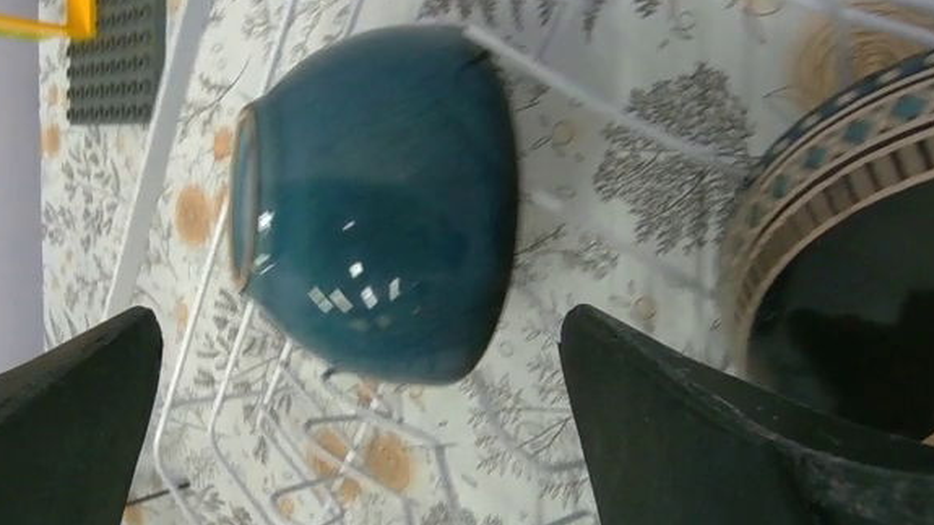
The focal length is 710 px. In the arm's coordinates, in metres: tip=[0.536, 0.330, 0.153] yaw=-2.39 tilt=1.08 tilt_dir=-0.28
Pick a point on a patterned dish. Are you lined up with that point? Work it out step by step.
Patterned dish: at (890, 212)
Where the gripper would land if it went straight down: (642, 280)
Error right in the picture ≈ 0.086 m
Error up in the picture ≈ 0.022 m
Picture right, in the arm's axes = (cos(yaw), sin(yaw)) = (cos(-2.39), sin(-2.39)) = (-0.731, -0.683)
Picture up, in the arm's axes = (-sin(yaw), cos(yaw)) = (0.683, -0.731)
Move = error right × picture right + error up × picture up = 0.086 × (-0.731, -0.683) + 0.022 × (0.683, -0.731) = (-0.048, -0.075) m
New position = tip + move = (0.536, 0.330) + (-0.048, -0.075) = (0.488, 0.255) m
Length of the move = √((-0.048)² + (-0.075)²) = 0.089 m
Lined up (within 0.02 m)? 0.089 ≥ 0.02, so no
